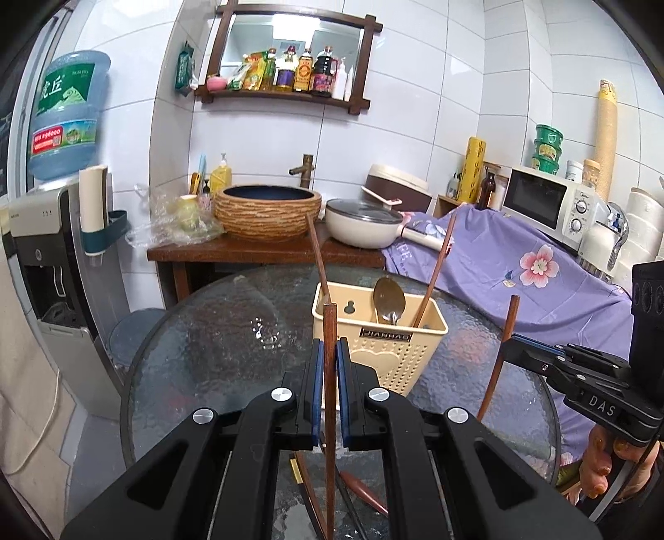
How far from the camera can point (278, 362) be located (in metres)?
0.381

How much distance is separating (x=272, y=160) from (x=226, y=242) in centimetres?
49.4

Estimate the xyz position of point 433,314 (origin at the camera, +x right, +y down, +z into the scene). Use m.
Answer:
(0.121, 0.041, 0.285)

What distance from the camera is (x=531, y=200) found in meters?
0.784

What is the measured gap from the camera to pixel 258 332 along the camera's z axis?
0.435 meters

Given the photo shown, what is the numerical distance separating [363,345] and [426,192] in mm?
989

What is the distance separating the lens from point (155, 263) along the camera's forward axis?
733mm

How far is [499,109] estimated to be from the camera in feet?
3.021

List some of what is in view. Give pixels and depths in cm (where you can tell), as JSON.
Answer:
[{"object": "basin", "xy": [268, 214], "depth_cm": 72.9}, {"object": "microwave", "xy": [548, 204]}, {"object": "wooden counter", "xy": [249, 251], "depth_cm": 73.3}]

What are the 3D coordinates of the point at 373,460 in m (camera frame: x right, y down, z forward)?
(0.050, 0.218, 0.249)

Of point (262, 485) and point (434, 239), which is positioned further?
point (434, 239)

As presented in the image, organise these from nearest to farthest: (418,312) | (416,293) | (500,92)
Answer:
(418,312), (416,293), (500,92)

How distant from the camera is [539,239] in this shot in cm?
70.9

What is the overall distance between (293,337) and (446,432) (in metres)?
0.396

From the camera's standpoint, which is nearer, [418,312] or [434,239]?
[418,312]

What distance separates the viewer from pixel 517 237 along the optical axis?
0.801 metres

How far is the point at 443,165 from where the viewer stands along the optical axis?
1205 millimetres

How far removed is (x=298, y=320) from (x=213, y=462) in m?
0.435
